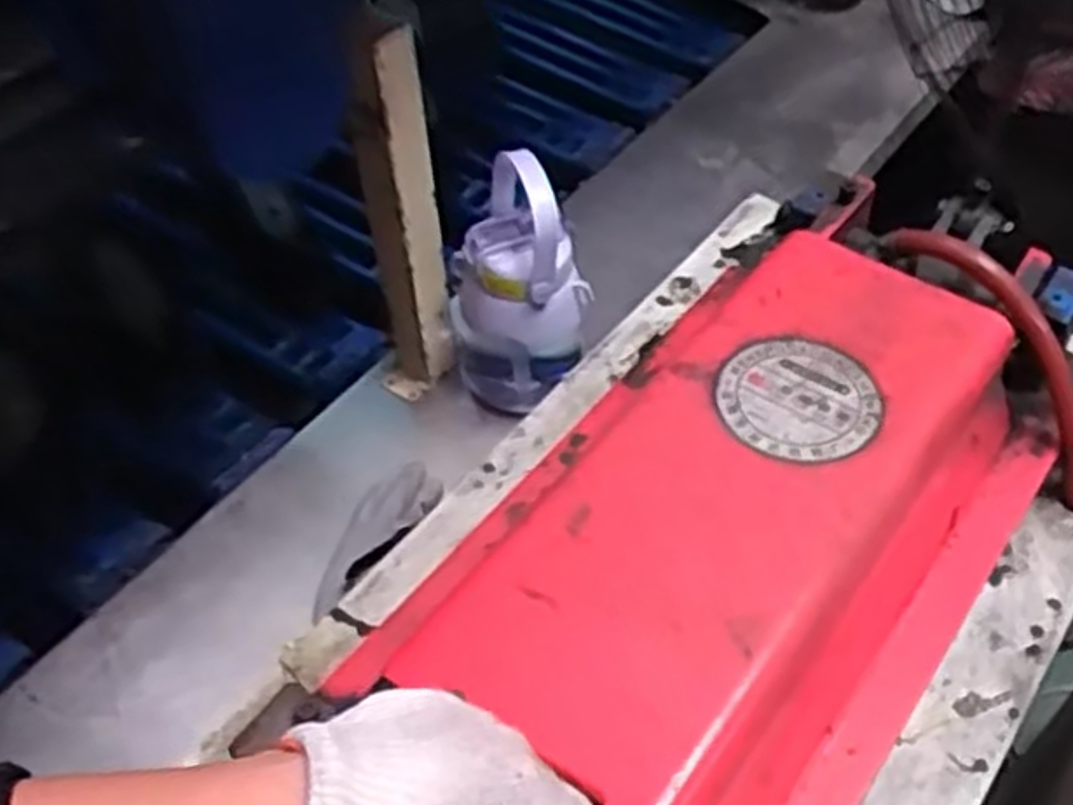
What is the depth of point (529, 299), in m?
0.907
